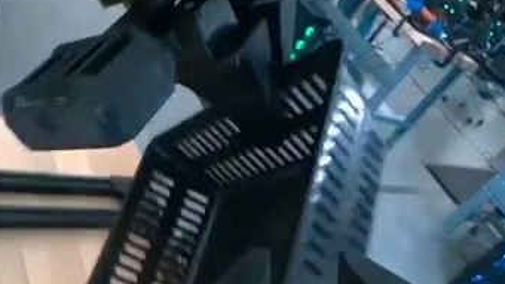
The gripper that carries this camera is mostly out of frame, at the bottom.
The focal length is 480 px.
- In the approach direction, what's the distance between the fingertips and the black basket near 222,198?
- 186 millimetres
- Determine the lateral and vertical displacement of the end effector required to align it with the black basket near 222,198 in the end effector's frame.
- left by 28 millimetres; down by 51 millimetres
